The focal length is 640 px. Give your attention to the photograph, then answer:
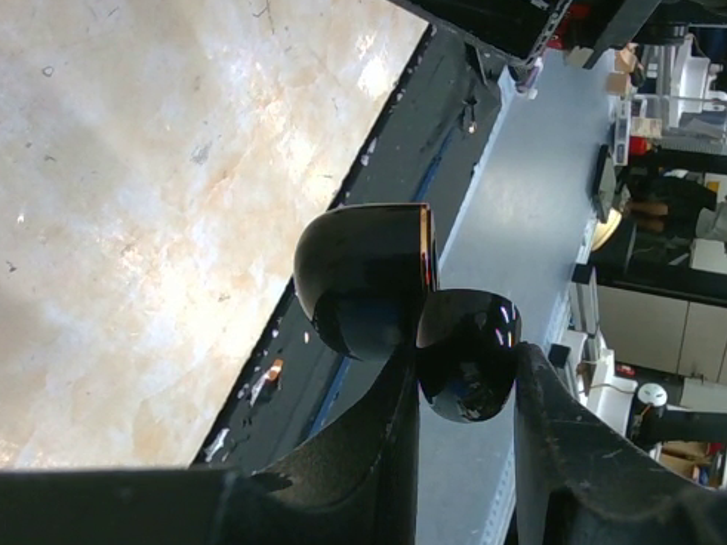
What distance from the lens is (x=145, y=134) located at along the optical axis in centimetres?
21.5

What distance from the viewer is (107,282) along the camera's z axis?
214mm

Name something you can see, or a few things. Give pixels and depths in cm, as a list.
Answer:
- case (367, 279): 13.2 cm

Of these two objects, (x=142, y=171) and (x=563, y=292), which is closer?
(x=142, y=171)

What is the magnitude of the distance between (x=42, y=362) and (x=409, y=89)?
0.768 feet

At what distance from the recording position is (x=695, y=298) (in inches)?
155.24

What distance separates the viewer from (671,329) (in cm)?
404.0

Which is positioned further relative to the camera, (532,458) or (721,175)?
(721,175)

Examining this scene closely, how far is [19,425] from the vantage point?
0.649ft

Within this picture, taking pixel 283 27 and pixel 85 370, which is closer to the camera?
pixel 85 370

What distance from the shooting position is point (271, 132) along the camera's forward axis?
0.879 feet

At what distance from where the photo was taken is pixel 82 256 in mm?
204

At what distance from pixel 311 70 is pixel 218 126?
6.1 cm

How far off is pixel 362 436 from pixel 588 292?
800mm

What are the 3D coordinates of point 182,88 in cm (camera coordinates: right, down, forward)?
(-5.9, -6.1, 22.5)

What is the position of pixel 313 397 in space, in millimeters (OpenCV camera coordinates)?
(-24, 62, 327)

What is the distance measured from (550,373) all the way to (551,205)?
570mm

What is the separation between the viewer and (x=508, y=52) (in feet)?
0.655
